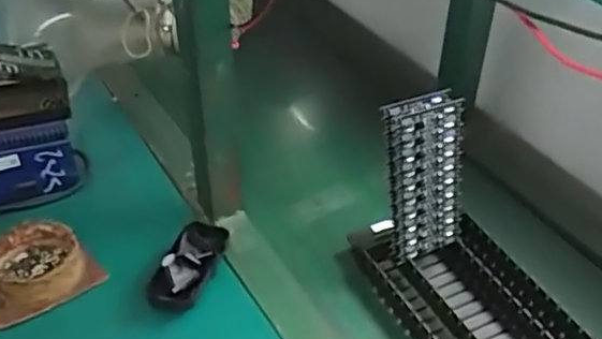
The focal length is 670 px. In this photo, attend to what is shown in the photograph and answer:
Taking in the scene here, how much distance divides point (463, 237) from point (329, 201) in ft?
0.575

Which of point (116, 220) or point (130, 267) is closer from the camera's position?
point (130, 267)

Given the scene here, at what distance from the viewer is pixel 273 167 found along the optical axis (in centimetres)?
86.0

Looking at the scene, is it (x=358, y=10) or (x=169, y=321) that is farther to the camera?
(x=358, y=10)

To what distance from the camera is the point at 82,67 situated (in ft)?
2.870

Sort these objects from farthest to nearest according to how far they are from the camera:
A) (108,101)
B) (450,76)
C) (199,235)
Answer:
(108,101)
(450,76)
(199,235)

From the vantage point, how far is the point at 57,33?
2.738ft

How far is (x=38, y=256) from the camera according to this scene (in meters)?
0.706

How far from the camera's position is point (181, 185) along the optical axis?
799mm

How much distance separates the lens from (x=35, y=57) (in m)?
0.749

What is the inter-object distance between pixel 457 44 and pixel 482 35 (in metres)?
0.031

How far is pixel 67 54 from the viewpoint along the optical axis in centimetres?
85.6

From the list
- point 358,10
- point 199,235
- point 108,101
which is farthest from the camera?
point 358,10

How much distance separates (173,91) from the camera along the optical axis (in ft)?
3.088

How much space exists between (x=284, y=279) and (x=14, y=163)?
1.057ft

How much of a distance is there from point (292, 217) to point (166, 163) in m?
0.171

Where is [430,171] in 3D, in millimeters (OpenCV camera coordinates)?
(131, 2, 664)

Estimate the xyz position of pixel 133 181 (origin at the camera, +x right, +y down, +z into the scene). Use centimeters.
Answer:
(-20.2, 1.5, 82.5)

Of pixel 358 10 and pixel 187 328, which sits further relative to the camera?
pixel 358 10

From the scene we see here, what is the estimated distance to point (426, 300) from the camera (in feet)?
2.202

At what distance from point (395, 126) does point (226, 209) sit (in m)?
0.226

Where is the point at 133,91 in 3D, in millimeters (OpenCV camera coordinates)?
(-234, -109, 955)

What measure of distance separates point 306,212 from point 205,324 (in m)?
0.200
